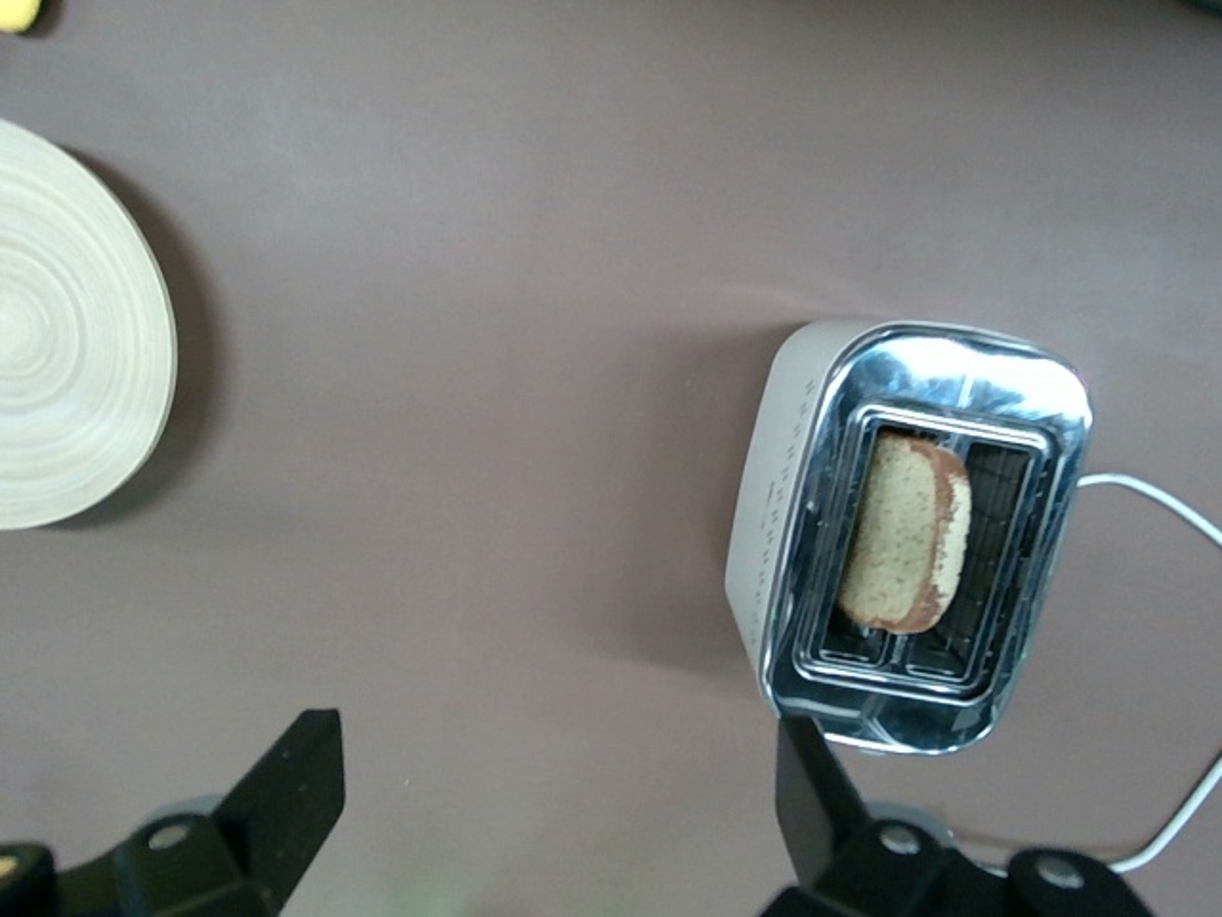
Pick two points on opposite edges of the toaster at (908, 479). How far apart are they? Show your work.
Real size ≈ 24.6 cm
Opposite edges: (838, 740), (951, 325)
Size in the image = sqrt((951 - 838)^2 + (740 - 325)^2) = 430 px
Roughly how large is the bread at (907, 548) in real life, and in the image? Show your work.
Real size ≈ 10.1 cm
Opposite edges: (888, 629), (933, 444)
Size in the image = sqrt((933 - 888)^2 + (629 - 444)^2) = 190 px
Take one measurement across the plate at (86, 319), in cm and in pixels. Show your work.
Real size ≈ 24.9 cm
Opposite edges: (88, 170), (88, 507)
Size in the image = 507 - 170 = 337 px
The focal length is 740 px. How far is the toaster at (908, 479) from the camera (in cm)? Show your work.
Depth = focal length * real size / size in the image = 740 * 24.6 / 430 = 42.3 cm
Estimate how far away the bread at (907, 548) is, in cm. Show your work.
Depth = focal length * real size / size in the image = 740 * 10.1 / 190 = 39.3 cm
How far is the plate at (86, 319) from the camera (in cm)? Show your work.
Depth = focal length * real size / size in the image = 740 * 24.9 / 337 = 54.7 cm
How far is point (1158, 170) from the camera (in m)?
0.542
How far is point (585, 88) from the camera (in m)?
0.534
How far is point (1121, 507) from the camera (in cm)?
58.9
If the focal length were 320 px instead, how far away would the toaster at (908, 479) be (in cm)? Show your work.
Depth = focal length * real size / size in the image = 320 * 24.6 / 430 = 18.3 cm
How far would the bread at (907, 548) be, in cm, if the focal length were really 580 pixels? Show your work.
Depth = focal length * real size / size in the image = 580 * 10.1 / 190 = 30.8 cm
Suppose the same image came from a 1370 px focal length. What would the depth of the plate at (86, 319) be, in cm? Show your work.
Depth = focal length * real size / size in the image = 1370 * 24.9 / 337 = 101.2 cm
